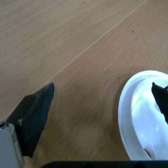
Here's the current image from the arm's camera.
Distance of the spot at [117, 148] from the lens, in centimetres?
11.6 centimetres
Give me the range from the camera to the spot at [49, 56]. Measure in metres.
0.159 metres
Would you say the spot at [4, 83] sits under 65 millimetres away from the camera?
no
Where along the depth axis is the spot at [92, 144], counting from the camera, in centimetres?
11.7 centimetres
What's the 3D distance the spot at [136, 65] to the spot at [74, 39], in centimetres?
9.3 centimetres
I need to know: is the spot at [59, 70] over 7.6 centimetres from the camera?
yes
